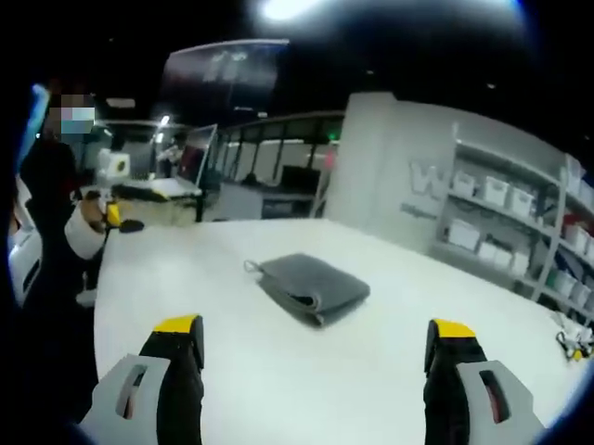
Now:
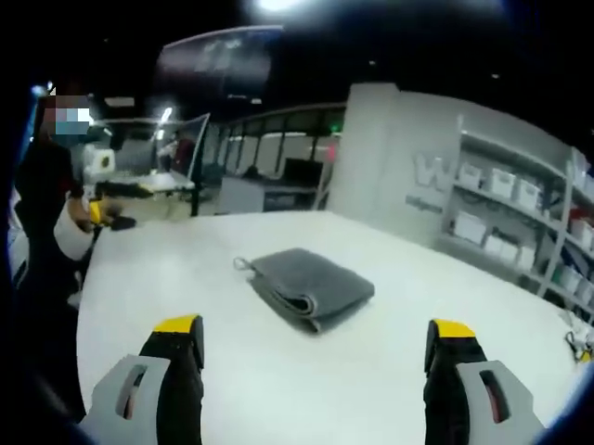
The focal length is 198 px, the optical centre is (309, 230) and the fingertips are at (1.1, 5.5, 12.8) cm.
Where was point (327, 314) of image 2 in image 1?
[329, 309]
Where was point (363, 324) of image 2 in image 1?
[360, 320]
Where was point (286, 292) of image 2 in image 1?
[293, 291]
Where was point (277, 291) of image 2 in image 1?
[285, 290]
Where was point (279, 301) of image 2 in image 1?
[287, 299]
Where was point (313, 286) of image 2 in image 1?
[316, 286]
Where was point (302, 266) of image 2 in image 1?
[306, 269]
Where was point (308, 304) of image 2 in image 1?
[313, 300]
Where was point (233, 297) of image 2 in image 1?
[242, 297]
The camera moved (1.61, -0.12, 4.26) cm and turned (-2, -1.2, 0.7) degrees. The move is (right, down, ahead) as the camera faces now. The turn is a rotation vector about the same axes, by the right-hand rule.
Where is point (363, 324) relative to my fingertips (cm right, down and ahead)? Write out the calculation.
In image 1: (360, 320)
Lens distortion: significant, but it mostly cancels in the depth
Corrected for the turn = (360, 320) rotated by (2, 1.2, -0.7) degrees = (365, 312)
Shift in y = 312 - 324 = -12 px
Pixels from centre = 312 - 230 = 82 px
Depth = (focal length * move down - pixels from centre * move ahead) / shift = (198 * (-0.12) - 82 * 4.26) / (-12) = (-23.76 - 349.32) / (-12) = -373.08 / (-12) = 31.1 cm
Right of the camera ≈ 9.5 cm
Down from the camera ≈ 16.4 cm
From the fingertips = (right, down, depth) - fingertips = (9.5, 16.4, 31.1) - (1.1, 5.5, 12.8) = (8.4, 10.9, 18.3) cm
Between the fingers? no
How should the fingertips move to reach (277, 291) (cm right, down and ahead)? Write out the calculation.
In image 1: (285, 290)
Lens distortion: too large to triangulate
Estimated depth ≈ 30.3 cm
Right of the camera ≈ -5.2 cm
Down from the camera ≈ 9.7 cm
From the fingertips = (right, down, depth) - fingertips = (-5.2, 9.7, 30.3) - (1.1, 5.5, 12.8) = (-6.3, 4.2, 17.5) cm
Between the fingers? no
